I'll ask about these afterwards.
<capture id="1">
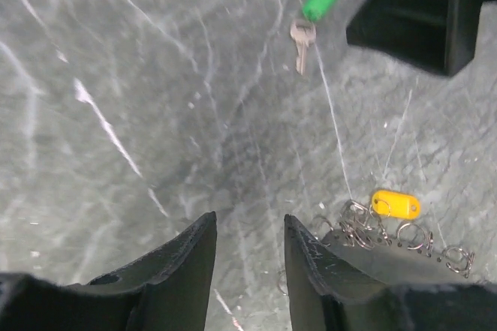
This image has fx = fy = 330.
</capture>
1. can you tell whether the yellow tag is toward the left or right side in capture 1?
Right
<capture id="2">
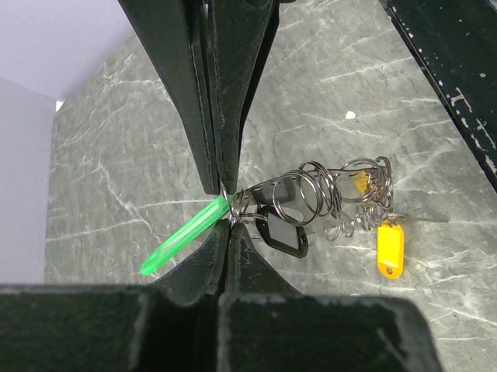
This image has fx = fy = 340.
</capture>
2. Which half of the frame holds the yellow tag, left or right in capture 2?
Right
